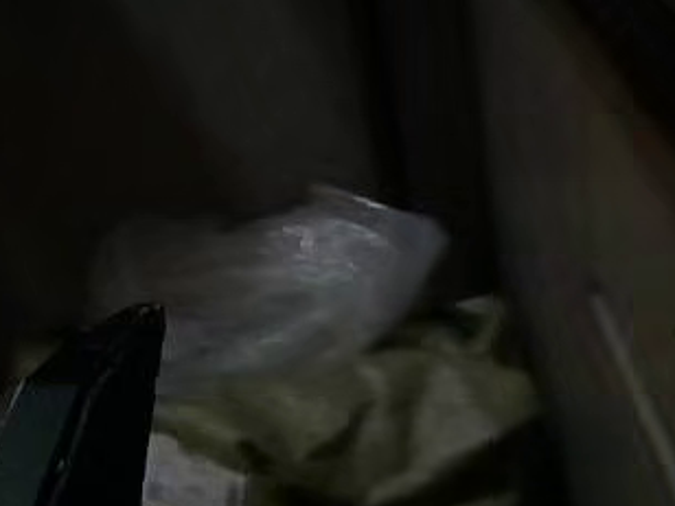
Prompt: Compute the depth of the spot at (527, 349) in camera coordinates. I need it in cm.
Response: about 79.2cm

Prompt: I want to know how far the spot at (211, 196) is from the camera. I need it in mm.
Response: about 1025mm

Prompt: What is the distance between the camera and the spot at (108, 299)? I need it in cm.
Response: about 86.9cm

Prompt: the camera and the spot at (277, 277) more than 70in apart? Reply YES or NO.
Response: NO

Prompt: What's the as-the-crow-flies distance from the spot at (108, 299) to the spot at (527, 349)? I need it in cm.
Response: about 39.9cm

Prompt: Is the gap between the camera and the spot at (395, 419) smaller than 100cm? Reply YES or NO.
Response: YES

